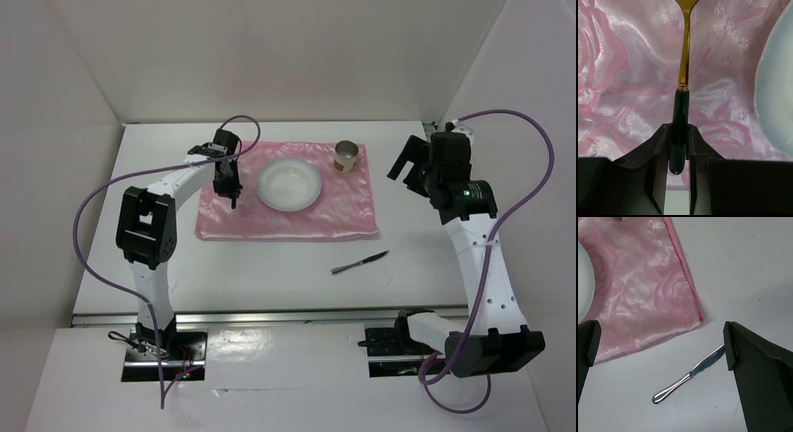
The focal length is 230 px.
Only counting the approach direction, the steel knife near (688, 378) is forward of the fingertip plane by 3 in.
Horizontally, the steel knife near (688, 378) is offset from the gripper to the right.
